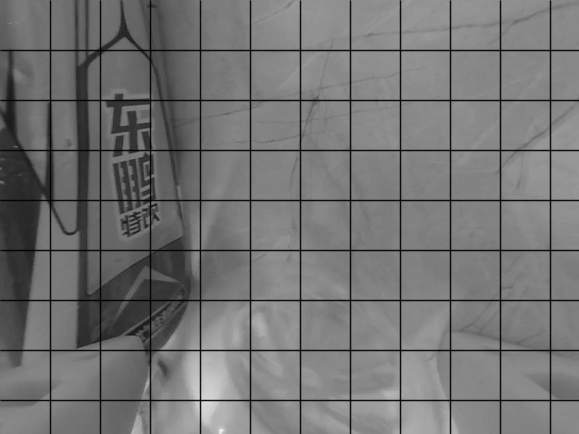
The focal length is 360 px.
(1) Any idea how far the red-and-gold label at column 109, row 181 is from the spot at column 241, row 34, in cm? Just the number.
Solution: 5.1
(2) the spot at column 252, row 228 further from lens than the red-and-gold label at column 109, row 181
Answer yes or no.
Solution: Yes
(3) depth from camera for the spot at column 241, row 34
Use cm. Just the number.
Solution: 9.3
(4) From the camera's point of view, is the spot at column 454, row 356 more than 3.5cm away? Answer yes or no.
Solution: Yes
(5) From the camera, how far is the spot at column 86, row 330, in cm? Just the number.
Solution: 8.9
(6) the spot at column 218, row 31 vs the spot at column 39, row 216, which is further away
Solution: spot at column 218, row 31
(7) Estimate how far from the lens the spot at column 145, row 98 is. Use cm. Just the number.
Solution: 9.0
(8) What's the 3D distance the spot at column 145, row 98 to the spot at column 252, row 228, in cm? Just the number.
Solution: 4.8
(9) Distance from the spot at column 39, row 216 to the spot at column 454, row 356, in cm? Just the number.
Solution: 9.8
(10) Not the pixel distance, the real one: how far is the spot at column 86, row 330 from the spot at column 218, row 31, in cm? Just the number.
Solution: 8.6
